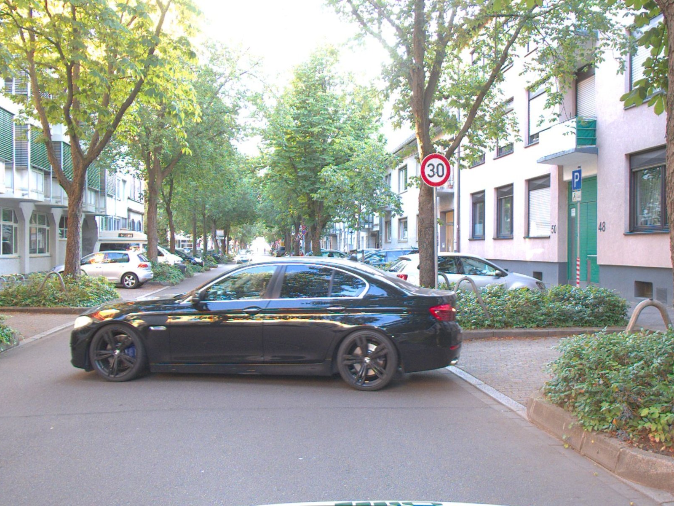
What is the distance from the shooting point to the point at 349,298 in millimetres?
7758

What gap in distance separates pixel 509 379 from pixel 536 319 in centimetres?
455

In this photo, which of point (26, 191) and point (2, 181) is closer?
point (2, 181)

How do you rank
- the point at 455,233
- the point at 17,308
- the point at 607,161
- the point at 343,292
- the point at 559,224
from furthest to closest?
the point at 455,233 → the point at 559,224 → the point at 607,161 → the point at 17,308 → the point at 343,292

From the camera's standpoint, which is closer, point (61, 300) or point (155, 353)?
point (155, 353)

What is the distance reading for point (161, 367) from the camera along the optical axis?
26.1ft

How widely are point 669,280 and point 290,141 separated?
25.9 meters

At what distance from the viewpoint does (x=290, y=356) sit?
7795 millimetres

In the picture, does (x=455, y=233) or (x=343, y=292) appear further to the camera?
(x=455, y=233)

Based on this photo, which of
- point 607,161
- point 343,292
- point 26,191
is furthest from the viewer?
point 26,191

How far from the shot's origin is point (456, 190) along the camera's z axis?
32.0 meters

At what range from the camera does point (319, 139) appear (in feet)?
127

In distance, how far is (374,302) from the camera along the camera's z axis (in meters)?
7.77

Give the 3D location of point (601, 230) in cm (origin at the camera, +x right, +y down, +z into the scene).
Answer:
(719, -58, 1830)

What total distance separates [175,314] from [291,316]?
1.39m

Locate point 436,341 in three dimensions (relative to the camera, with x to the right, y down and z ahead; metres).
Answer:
(1.11, 0.94, 7.59)

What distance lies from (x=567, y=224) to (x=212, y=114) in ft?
51.4

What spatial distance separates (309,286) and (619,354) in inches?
169

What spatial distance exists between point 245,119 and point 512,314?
24000 millimetres

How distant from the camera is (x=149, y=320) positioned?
801cm

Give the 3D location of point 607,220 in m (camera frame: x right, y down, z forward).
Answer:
(7.20, -0.83, 17.94)

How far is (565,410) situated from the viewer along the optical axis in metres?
5.82

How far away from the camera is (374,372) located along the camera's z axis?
769cm
